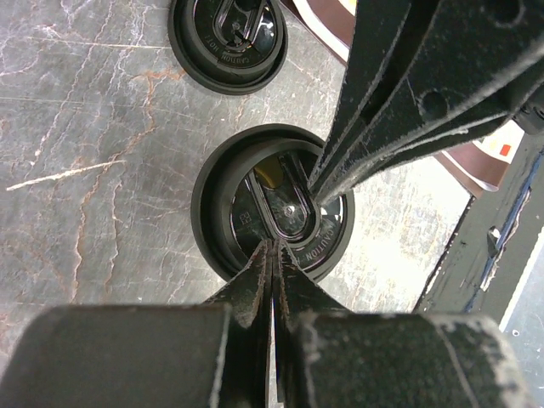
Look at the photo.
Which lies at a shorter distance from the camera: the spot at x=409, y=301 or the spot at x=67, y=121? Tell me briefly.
Looks like the spot at x=67, y=121.
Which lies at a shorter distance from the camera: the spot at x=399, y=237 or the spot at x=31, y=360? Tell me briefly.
Looks like the spot at x=31, y=360.
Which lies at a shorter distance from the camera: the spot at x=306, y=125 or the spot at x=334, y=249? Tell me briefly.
Looks like the spot at x=334, y=249.
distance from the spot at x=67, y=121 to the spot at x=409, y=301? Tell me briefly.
Best guess: 32.3 centimeters.
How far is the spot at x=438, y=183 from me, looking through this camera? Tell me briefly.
I'd say 33.3 centimeters.
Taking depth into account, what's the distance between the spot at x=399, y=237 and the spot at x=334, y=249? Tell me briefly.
Around 17.2 centimeters.
